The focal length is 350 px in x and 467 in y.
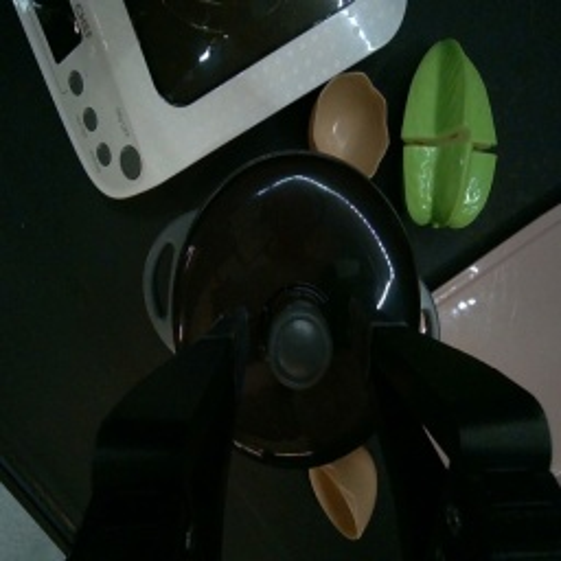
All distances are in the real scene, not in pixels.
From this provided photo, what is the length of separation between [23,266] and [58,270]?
23 millimetres

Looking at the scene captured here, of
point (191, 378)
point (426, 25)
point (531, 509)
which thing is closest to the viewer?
point (531, 509)

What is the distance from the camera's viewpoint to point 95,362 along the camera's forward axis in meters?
0.229

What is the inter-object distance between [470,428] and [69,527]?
28.4 cm

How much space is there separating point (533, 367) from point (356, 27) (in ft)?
0.666

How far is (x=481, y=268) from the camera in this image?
0.725ft

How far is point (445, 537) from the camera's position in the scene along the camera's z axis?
0.261 feet

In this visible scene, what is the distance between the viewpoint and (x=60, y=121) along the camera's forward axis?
21.0 cm

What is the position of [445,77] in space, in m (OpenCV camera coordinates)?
(0.087, -0.080, 0.181)

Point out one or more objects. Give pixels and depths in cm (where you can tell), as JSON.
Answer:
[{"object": "white scale", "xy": [209, 69], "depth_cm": 17.5}, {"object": "dark glass pot lid", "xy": [329, 231]}, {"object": "small orange bowl", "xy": [351, 121], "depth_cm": 19.2}]

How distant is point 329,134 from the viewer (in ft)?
0.630

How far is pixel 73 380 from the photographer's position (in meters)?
0.230

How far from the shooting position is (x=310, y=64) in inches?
6.88

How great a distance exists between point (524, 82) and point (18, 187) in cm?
32.0

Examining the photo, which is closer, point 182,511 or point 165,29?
point 182,511

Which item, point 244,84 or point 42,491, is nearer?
point 244,84

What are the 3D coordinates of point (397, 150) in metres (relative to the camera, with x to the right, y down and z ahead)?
(0.072, -0.060, 0.213)

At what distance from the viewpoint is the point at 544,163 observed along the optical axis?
0.713 feet
